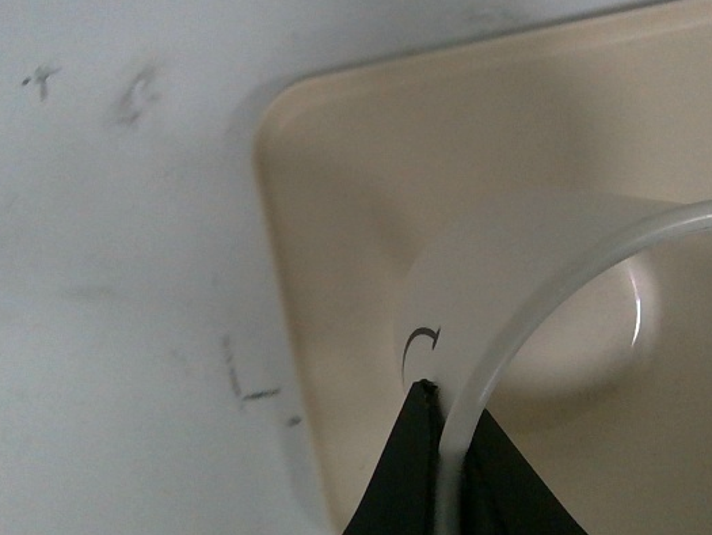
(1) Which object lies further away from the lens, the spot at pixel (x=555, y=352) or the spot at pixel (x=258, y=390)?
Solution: spot at pixel (x=258, y=390)
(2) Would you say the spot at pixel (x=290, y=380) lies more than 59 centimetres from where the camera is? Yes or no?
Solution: no
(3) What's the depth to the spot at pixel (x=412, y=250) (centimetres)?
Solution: 23.9
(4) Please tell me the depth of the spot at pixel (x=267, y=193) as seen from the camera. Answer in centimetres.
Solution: 24.4
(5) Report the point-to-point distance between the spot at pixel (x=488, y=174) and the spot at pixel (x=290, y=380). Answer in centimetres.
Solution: 12.7
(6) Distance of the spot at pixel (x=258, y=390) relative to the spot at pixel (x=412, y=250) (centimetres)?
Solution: 9.1
